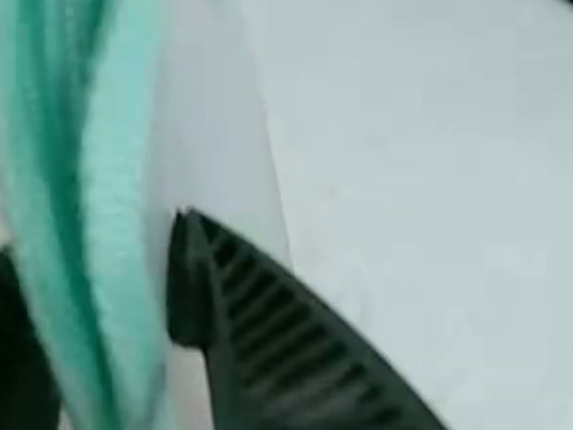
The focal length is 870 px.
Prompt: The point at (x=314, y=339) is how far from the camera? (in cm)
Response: 11.1cm

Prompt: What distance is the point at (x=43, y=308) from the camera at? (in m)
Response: 0.110m

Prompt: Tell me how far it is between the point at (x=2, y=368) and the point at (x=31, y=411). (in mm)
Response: 6mm

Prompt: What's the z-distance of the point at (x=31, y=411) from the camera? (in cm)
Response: 10.2cm

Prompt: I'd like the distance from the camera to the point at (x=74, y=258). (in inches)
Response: 4.5in

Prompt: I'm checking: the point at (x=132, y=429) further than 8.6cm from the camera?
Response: yep

